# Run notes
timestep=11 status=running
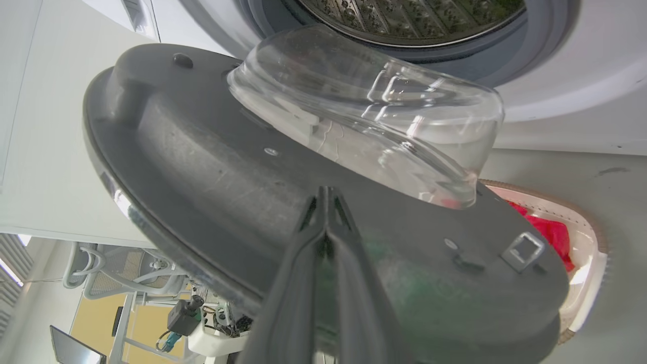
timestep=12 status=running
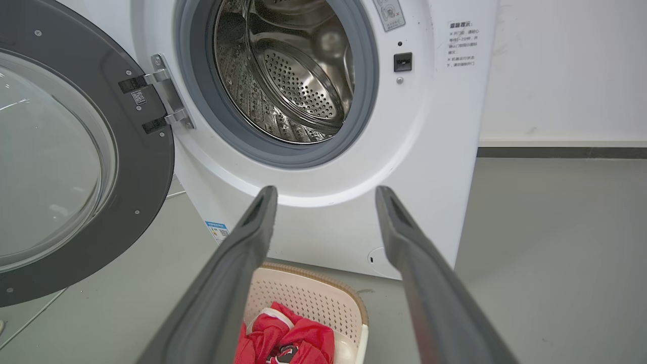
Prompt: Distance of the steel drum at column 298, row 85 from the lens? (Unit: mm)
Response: 781 mm

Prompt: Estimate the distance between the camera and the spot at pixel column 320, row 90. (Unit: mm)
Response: 769 mm

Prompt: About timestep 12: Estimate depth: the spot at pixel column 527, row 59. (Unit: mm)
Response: 723 mm

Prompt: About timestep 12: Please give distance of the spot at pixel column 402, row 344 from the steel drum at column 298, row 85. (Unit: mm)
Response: 725 mm

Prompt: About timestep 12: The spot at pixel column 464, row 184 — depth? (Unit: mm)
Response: 371 mm

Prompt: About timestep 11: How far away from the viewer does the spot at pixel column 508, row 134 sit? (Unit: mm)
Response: 432 mm

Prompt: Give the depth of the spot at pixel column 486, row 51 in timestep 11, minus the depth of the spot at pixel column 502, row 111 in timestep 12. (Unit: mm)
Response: -514 mm

